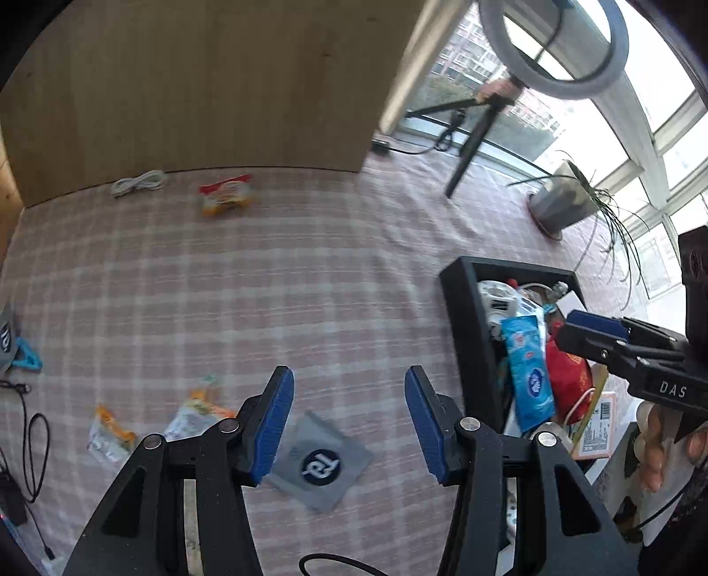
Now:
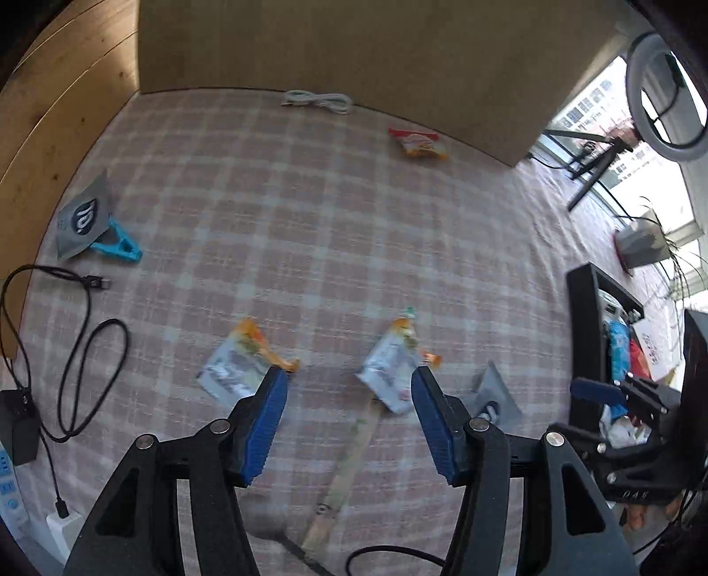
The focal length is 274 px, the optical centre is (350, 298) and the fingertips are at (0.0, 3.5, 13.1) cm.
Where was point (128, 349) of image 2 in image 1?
[49, 433]
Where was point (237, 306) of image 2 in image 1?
[96, 394]
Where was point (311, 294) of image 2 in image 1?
[136, 378]
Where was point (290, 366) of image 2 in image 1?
[128, 437]
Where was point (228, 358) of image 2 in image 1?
[98, 433]
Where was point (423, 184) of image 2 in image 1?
[228, 239]
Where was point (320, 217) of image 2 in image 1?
[135, 307]
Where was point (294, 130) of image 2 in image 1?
[119, 224]
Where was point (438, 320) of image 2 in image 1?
[244, 379]
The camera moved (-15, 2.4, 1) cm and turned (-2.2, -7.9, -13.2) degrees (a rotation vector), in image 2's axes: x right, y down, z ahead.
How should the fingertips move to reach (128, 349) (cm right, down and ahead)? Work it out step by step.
Match in image 1: (49, 433)
Lens distortion: too large to triangulate
Estimated depth: about 15.2 cm
Right of the camera: about -16.7 cm
Down from the camera: about 3.8 cm
From the fingertips = (right, down, depth) - fingertips = (-16.7, 3.8, 15.2) - (0.0, 3.5, 13.1) = (-16.7, 0.3, 2.1) cm
Between the fingers? no
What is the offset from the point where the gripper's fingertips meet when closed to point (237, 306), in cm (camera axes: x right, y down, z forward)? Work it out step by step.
Match in image 1: (96, 394)
Lens distortion: too large to triangulate
Estimated depth: about 18.4 cm
Right of the camera: about -8.1 cm
Down from the camera: about 0.6 cm
From the fingertips = (right, down, depth) - fingertips = (-8.1, 0.6, 18.4) - (0.0, 3.5, 13.1) = (-8.1, -2.9, 5.3) cm
Between the fingers? no
